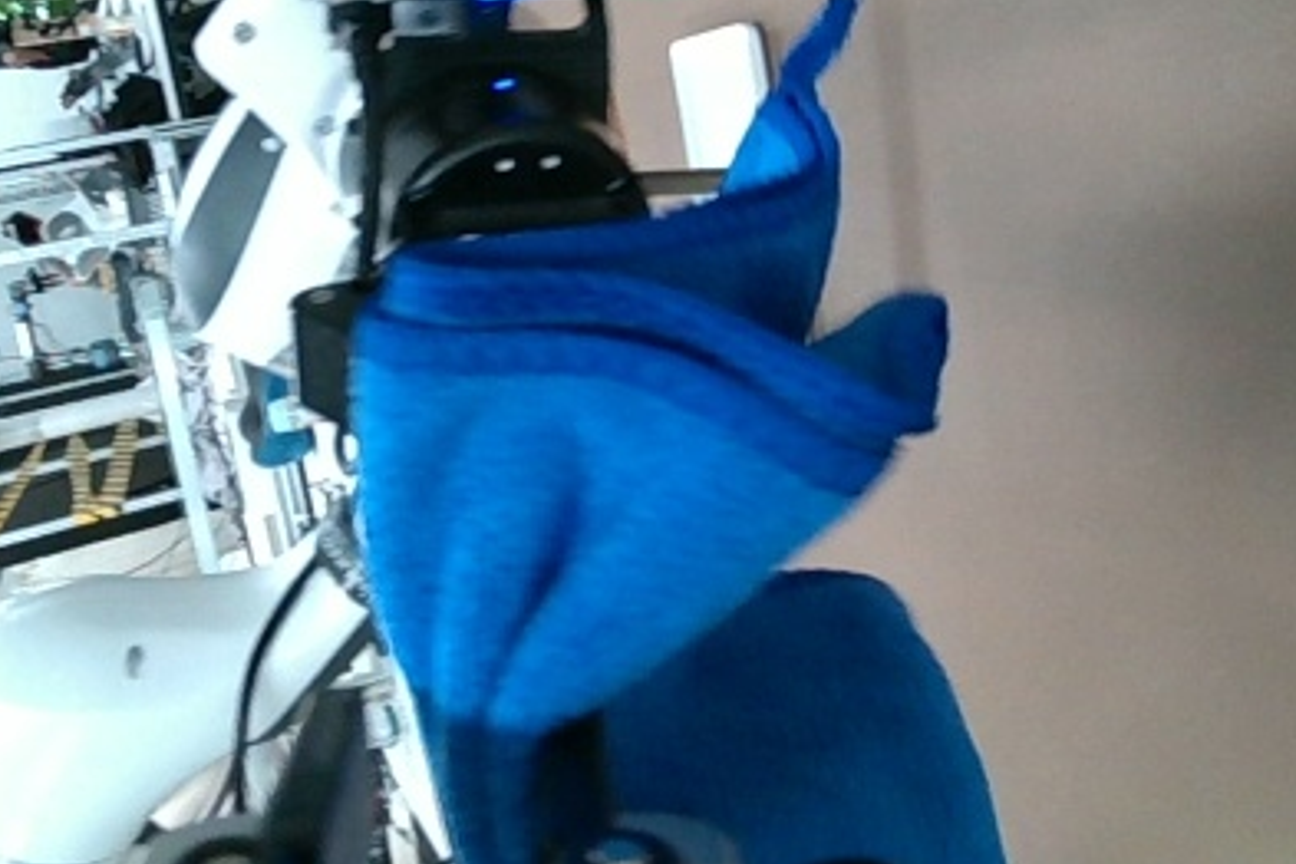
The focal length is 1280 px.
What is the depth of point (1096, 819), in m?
0.688
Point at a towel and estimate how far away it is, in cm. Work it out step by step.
Location: (624, 489)
Edge pixels: (364, 537), (881, 472)
Size in pixels = √((881 − 364)² + (537 − 472)²) = 521 px
Actual size ≈ 6.0 cm
Distance = focal length × actual size ÷ size in pixels = 1280 × 6.0 ÷ 521 = 14.7 cm
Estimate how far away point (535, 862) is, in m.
0.143
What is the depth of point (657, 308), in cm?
14.5
